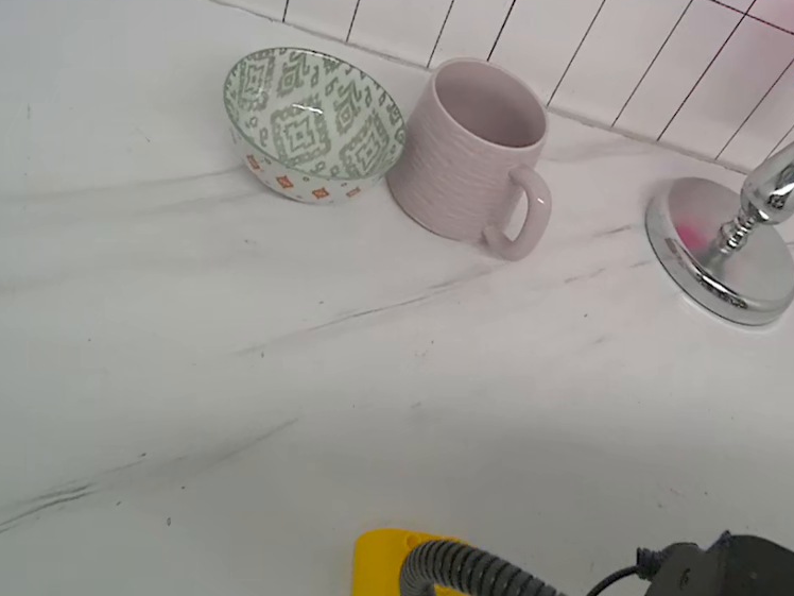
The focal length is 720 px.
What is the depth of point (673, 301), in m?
0.577
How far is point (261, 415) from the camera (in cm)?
37.7
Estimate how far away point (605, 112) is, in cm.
71.0
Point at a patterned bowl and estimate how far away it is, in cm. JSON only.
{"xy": [317, 124], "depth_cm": 48.9}
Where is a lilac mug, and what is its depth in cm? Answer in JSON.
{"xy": [459, 177], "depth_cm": 47.6}
